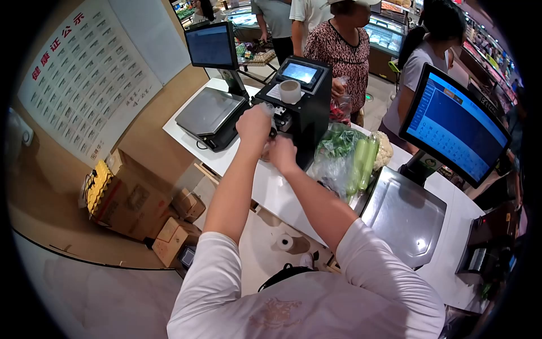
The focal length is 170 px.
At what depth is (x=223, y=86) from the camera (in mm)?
1089

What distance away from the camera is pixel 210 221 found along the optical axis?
1.082 ft

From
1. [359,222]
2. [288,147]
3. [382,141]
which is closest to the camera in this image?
[359,222]

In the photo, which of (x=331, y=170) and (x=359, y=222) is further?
(x=331, y=170)

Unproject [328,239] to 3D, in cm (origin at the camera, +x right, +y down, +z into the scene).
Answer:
(12.2, 15.4, 32.1)

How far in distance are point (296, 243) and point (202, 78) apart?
5.043ft

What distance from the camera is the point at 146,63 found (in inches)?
31.57

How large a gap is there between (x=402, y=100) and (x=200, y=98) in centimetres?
105.7

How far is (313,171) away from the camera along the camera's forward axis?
0.727m

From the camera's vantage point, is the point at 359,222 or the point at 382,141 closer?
the point at 359,222

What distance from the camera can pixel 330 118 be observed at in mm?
797

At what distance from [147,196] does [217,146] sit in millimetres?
654

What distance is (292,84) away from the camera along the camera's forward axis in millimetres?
425

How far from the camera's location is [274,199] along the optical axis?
2.410 ft

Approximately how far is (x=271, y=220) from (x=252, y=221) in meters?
0.186

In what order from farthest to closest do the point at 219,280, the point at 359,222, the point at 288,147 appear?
the point at 288,147 → the point at 359,222 → the point at 219,280

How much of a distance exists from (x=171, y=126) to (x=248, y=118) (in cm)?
93.8

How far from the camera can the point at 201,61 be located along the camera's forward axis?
1088mm

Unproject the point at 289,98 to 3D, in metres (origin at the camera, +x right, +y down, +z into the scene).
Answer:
(0.053, -0.181, 0.444)

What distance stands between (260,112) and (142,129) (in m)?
1.018

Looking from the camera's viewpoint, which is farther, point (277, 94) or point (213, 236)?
point (277, 94)

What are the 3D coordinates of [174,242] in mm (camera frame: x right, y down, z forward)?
(-766, 623, 1148)

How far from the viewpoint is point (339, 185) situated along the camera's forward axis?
62.5 centimetres
